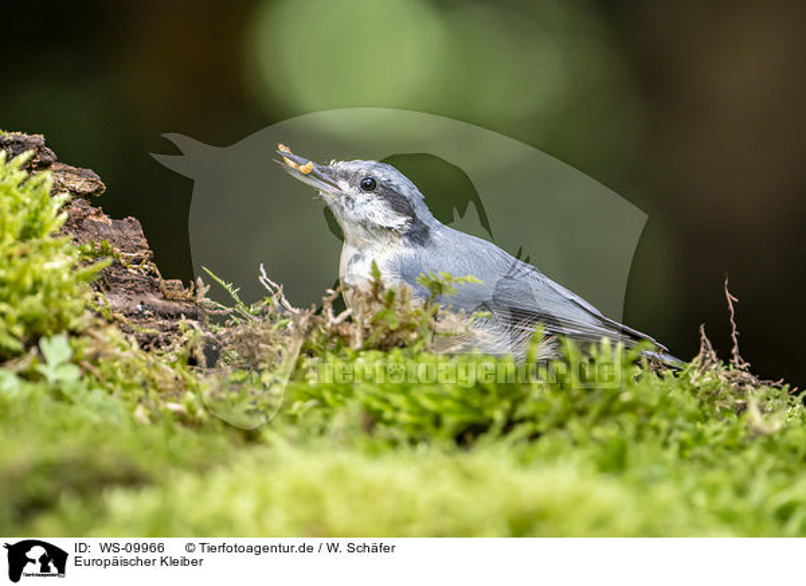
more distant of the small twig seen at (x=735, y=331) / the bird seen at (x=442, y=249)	the bird
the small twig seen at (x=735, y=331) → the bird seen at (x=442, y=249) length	10 cm
